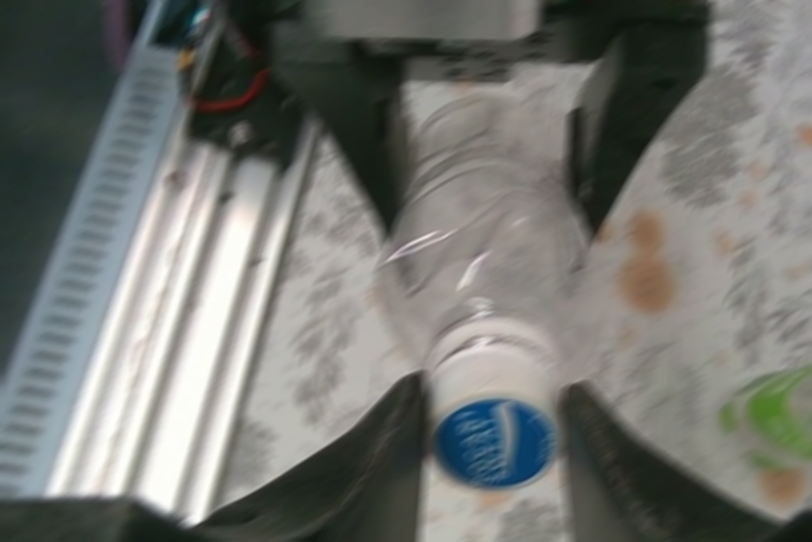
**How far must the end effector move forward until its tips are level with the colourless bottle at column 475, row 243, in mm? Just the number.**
63

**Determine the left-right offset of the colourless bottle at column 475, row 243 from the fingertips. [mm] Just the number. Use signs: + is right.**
-7

